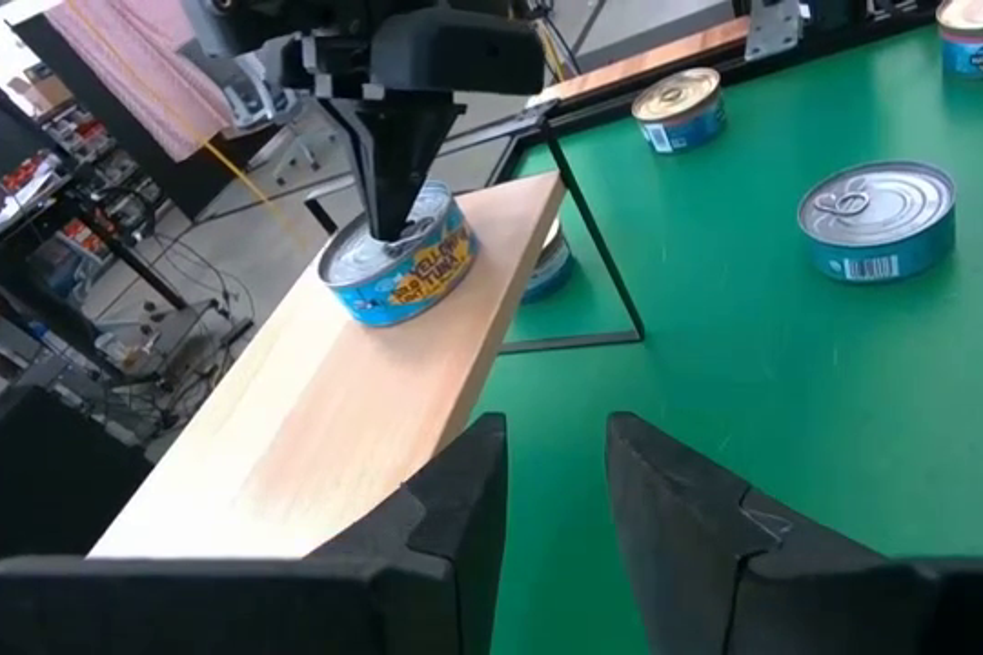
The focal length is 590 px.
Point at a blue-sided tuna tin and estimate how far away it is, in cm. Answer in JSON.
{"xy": [394, 273], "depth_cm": 29.0}
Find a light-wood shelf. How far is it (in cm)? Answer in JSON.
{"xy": [374, 390], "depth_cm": 28.2}
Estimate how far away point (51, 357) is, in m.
2.598
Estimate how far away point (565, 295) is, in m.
0.511
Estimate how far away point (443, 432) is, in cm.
23.9
